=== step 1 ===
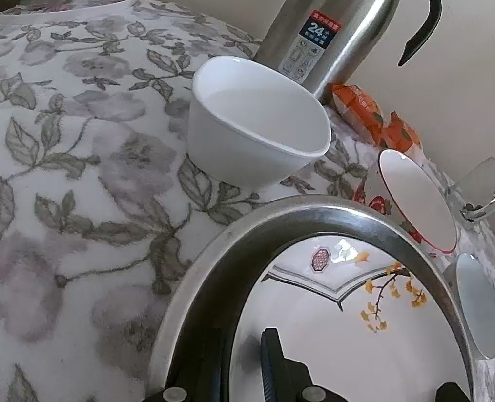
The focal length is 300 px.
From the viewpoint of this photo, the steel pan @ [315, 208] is sixteen centimetres away.
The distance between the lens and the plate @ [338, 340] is fifteen centimetres.
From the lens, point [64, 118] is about twenty-one centimetres away.
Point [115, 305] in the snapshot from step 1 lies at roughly fifteen centimetres from the camera.
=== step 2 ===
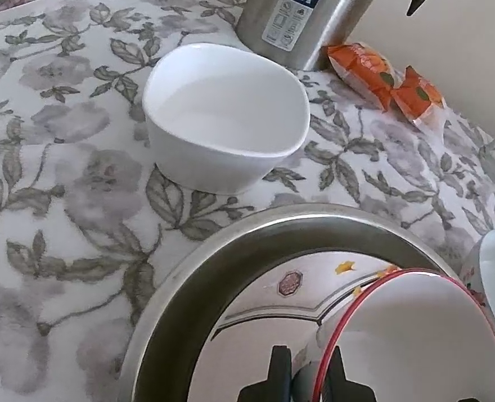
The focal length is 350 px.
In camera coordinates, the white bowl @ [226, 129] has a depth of twenty-eight centimetres.
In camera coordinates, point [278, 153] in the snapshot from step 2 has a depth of twenty centimetres.
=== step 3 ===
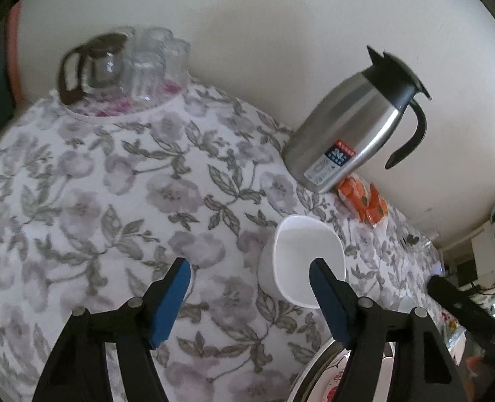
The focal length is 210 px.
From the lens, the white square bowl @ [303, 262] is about twenty-nine centimetres away.
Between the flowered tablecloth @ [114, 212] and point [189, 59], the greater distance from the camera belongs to point [189, 59].
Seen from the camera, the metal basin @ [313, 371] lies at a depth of fifteen centimetres.
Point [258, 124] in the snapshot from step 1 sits twenty-eight centimetres from the camera.
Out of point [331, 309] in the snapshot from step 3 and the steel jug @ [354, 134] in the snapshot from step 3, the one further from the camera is the steel jug @ [354, 134] in the snapshot from step 3.
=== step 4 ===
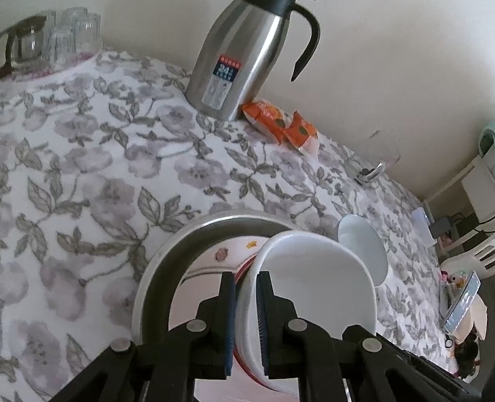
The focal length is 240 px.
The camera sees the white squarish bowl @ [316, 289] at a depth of eighteen centimetres.
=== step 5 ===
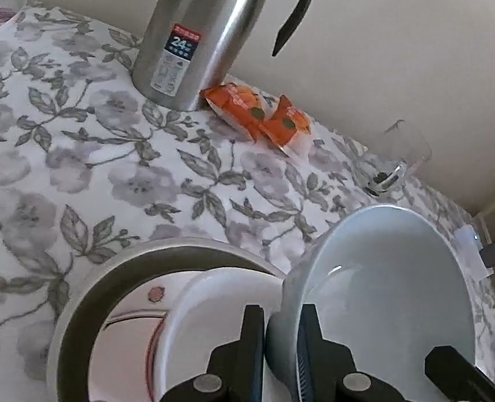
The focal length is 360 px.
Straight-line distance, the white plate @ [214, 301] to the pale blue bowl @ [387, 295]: eight centimetres.
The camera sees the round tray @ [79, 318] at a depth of twenty centimetres.
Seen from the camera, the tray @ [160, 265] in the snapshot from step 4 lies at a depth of eighteen centimetres.
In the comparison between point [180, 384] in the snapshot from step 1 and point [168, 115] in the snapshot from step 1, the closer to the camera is point [180, 384] in the snapshot from step 1.
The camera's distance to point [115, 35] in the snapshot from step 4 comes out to forty-two centimetres.
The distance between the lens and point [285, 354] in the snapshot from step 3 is twenty-one centimetres.
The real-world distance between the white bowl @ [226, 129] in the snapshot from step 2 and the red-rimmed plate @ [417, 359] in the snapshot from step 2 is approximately twenty-two centimetres.
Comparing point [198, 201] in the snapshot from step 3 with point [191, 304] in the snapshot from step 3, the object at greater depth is point [198, 201] in the snapshot from step 3.
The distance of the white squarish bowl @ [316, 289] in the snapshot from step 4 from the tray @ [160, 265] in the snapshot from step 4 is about twelve centimetres.
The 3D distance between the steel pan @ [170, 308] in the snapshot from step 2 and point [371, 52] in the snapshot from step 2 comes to thirty-seven centimetres.
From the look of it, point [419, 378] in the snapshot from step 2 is fourteen centimetres from the camera.
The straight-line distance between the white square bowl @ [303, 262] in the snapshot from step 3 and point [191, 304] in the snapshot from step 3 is seventeen centimetres.
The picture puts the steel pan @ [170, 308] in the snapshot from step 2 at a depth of thirteen centimetres.
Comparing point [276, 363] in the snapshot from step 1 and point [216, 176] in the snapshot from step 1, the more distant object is point [216, 176] in the snapshot from step 1.
